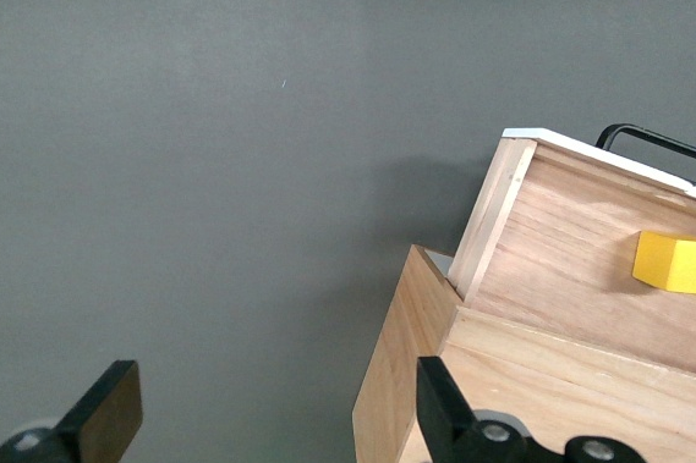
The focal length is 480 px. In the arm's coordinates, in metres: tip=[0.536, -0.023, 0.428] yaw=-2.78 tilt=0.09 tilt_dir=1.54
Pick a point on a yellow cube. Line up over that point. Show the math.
Yellow cube: at (667, 259)
Spot straight below the gripper: (315, 199)
Offset right in the image ≈ 0.334 m
Offset up in the image ≈ -0.039 m
Image right, in the arm's axes = (cos(yaw), sin(yaw)) = (cos(-2.78), sin(-2.78)) = (-0.935, -0.354)
Image up, in the arm's axes = (-sin(yaw), cos(yaw)) = (0.354, -0.935)
Move = offset right * image right + offset up * image up = 0.334 * (-0.935, -0.354) + (-0.039) * (0.354, -0.935) = (-0.326, -0.082) m
New position = tip + move = (0.536, -0.023) + (-0.326, -0.082) = (0.210, -0.105) m
Distance to move = sqrt((-0.326)^2 + (-0.082)^2) = 0.336 m
Already lined up (within 0.02 m)? 0.336 >= 0.02, so no
